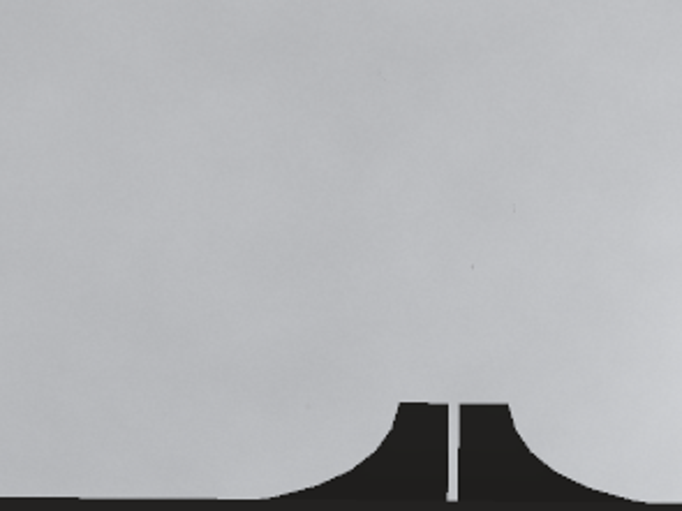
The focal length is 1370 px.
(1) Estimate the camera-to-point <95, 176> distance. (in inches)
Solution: Point <95, 176> sits about 11.0 in away.
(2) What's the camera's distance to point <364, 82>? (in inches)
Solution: Depth: 10.5 in.
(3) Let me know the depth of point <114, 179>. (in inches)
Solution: 11.0 in.
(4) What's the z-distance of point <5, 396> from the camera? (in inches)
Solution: I'd say 11.9 in.
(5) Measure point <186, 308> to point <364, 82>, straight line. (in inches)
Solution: I'd say 2.5 in.
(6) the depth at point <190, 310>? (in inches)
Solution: It's 11.5 in away.
